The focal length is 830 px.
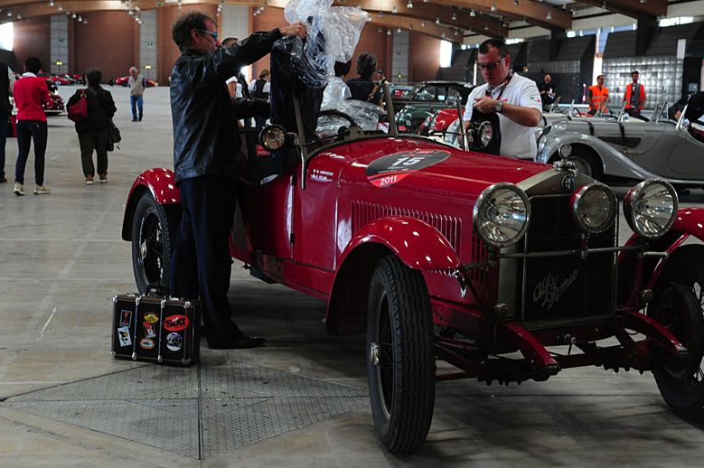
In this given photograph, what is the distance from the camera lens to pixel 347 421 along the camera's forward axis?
3439 mm

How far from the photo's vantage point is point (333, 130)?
4492 millimetres

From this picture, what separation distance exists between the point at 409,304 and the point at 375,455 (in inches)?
23.4

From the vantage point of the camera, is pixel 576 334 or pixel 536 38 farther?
pixel 536 38

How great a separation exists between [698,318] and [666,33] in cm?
3407

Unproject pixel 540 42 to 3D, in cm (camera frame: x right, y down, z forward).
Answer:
(1027, -1040, 4495)

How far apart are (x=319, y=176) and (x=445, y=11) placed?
1705 inches

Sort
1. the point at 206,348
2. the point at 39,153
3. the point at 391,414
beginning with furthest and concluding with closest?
the point at 39,153 > the point at 206,348 > the point at 391,414

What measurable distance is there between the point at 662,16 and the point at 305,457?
35238 millimetres

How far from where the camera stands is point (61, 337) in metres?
4.51

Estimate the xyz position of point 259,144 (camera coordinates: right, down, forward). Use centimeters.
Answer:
(-47, -46, 427)

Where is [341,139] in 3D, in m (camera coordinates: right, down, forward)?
(-0.06, -0.50, 4.40)

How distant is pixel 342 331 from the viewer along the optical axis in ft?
12.3

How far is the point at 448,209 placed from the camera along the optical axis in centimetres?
342

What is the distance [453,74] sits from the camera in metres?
53.0

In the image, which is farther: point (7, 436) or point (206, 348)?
point (206, 348)

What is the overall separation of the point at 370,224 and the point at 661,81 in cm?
3378

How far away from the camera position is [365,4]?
43115 millimetres

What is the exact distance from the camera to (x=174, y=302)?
13.4ft

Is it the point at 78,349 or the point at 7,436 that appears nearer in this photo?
the point at 7,436

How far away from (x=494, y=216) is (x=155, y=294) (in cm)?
219

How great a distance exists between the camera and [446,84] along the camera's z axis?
1615 cm

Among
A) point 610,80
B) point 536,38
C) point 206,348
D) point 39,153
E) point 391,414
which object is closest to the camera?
point 391,414
